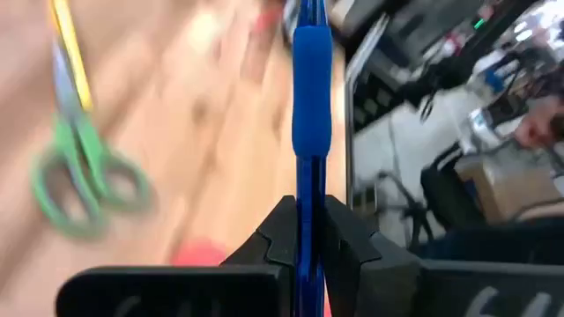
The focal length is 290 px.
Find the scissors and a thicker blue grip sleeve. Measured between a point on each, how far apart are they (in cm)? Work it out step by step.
Scissors: at (79, 153), depth ≈ 24.7 cm
Thicker blue grip sleeve: at (312, 47), depth ≈ 8.2 cm
Offset across the image ≈ 18.8 cm
Depth offset = 24.7 − 8.2 = 16.5 cm
Straight-line distance = √(offset across the image² + depth offset²) = √(18.8² + 16.5²) = 25.0 cm
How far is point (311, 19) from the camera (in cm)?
8.5
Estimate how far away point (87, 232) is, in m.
0.225
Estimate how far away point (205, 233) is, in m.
0.284
